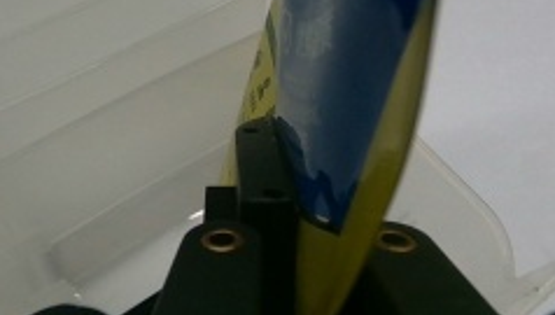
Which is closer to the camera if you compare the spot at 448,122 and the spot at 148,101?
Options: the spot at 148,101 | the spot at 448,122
the spot at 148,101
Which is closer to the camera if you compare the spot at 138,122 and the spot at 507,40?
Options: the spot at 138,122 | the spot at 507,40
the spot at 138,122
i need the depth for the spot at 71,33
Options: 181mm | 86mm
181mm
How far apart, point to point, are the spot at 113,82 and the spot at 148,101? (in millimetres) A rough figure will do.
14mm
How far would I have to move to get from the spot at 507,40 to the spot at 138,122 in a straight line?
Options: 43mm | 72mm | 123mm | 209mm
209mm
